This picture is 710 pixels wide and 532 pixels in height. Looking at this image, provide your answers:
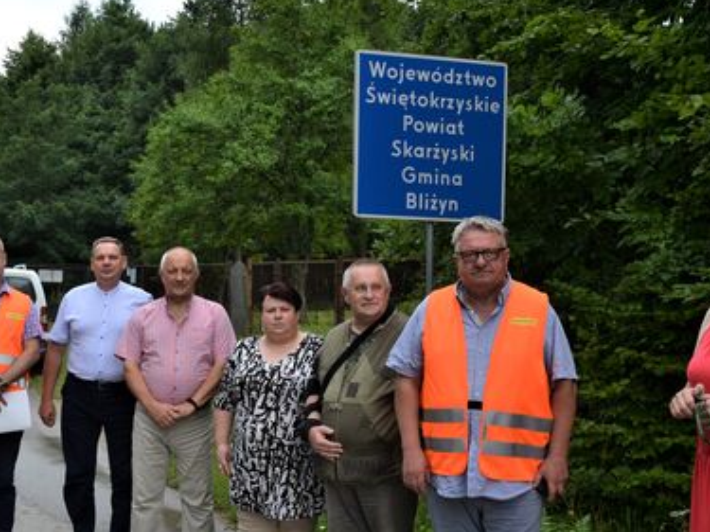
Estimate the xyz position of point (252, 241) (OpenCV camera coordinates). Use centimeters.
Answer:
(-279, -67, 2827)

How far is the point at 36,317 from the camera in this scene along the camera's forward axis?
6.10 metres

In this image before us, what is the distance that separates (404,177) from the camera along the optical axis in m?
6.01

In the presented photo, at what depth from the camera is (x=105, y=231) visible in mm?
41205

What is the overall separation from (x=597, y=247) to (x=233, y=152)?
18.2 metres

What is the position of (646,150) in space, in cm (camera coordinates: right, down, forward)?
(183, -73, 667)

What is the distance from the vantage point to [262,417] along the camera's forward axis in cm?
494

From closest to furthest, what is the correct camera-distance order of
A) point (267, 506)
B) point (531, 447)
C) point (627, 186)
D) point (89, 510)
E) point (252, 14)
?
point (531, 447) → point (267, 506) → point (89, 510) → point (627, 186) → point (252, 14)

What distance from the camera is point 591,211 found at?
25.1ft

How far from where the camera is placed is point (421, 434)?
4.17m

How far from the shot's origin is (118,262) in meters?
5.98

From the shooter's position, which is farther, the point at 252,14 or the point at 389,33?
the point at 252,14

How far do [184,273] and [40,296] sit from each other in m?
10.8

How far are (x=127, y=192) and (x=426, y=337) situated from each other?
3832 centimetres

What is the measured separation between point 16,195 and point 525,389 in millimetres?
37773

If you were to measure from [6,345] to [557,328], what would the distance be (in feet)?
11.0

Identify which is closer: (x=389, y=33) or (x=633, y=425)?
(x=633, y=425)

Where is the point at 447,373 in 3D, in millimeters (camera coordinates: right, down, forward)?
(351, 410, 3976)

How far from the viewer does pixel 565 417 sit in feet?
13.0

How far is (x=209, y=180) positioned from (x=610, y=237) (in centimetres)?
1901

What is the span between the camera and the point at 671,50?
6.28 meters

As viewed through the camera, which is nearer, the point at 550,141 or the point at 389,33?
the point at 550,141

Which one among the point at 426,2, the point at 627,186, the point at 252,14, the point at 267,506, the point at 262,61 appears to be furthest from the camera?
the point at 252,14
